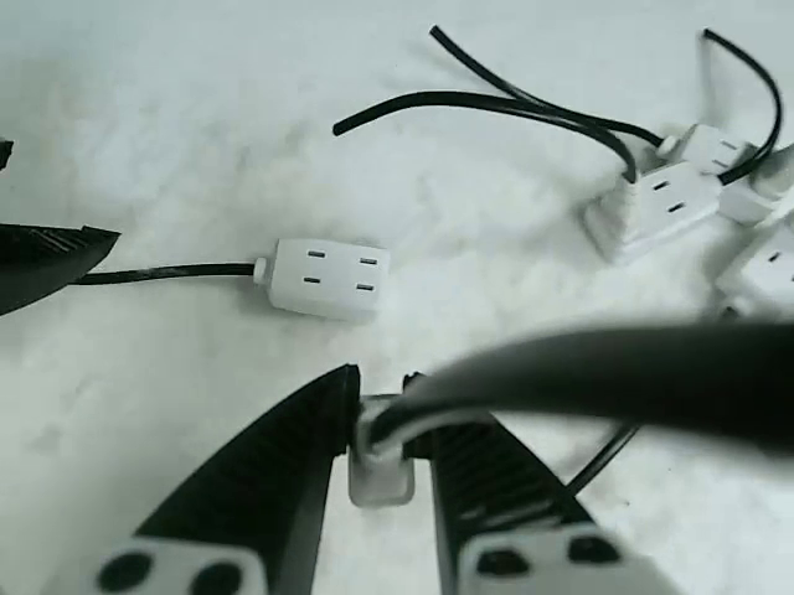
the outlet socket_width: 33 mm
the outlet socket max extent: 56 mm
the two-prong plug compared to the outlet socket, nearer: the two-prong plug
